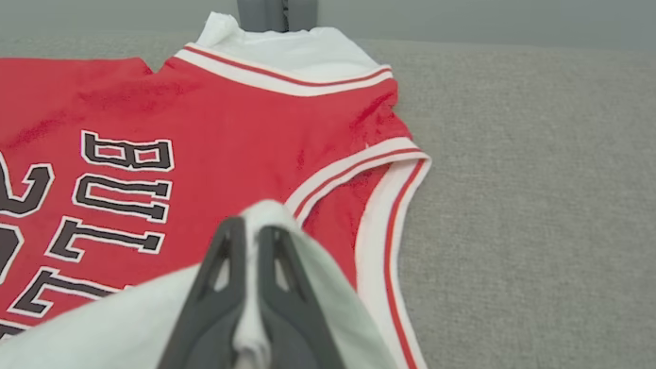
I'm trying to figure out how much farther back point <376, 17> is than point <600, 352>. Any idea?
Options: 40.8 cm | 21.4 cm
40.8 cm
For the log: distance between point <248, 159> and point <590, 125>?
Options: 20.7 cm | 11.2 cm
20.7 cm
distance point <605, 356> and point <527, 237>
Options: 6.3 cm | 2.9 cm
6.3 cm
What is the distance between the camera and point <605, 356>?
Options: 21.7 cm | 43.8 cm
21.7 cm
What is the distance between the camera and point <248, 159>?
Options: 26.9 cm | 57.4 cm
26.9 cm
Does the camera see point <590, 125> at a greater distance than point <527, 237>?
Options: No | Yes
Yes
